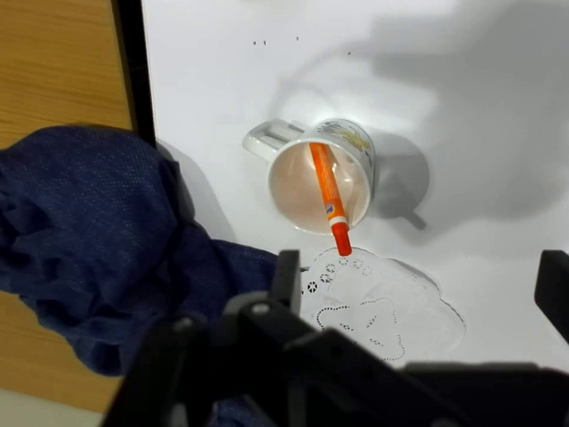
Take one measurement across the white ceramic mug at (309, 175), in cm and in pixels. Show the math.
True size: about 9.8 cm
Edge pixels: (309, 128), (310, 232)
Apparent size = sqrt((310 - 309)^2 + (232 - 128)^2) = 104 px
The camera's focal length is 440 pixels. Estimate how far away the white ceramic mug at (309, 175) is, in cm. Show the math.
Depth = focal length * true size / apparent size = 440 * 9.8 / 104 = 41.5 cm
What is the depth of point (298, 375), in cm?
9.3
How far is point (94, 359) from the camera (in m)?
0.628
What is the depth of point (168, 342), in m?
0.100
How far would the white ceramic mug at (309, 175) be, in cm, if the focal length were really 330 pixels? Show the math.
Depth = focal length * true size / apparent size = 330 * 9.8 / 104 = 31.1 cm
